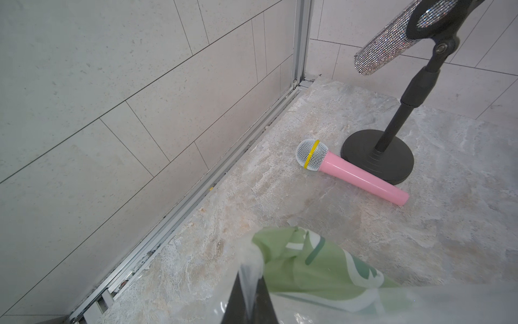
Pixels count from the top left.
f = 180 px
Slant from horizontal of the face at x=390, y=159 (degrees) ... 6°
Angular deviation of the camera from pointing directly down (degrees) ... 37°
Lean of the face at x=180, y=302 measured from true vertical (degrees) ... 90°
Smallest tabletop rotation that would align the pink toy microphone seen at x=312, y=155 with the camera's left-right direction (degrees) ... 25°
